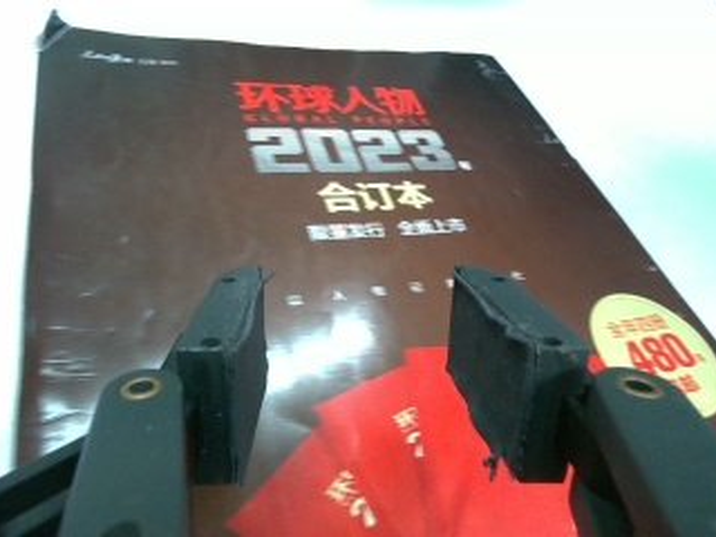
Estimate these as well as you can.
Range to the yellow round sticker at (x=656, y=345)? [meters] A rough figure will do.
0.17 m
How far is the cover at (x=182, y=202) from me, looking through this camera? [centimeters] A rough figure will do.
14 cm
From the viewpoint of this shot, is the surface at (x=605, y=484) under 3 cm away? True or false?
false
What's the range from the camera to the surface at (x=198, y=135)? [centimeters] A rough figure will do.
16 cm
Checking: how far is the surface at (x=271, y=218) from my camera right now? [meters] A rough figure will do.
0.15 m
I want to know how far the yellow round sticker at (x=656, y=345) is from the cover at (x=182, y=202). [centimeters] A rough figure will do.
16 cm
